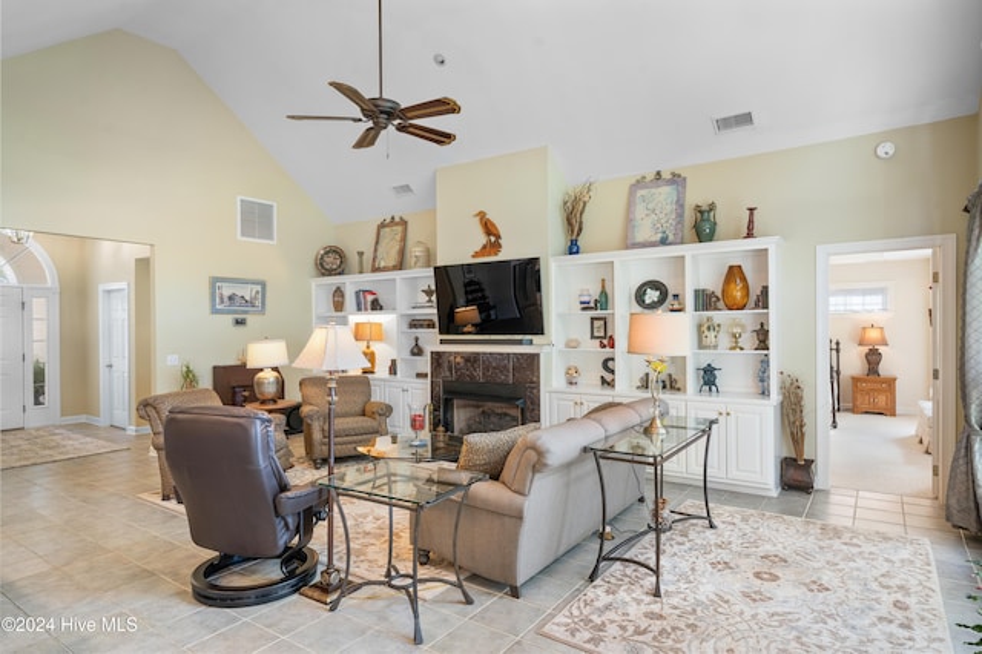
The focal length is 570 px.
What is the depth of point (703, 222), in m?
5.635
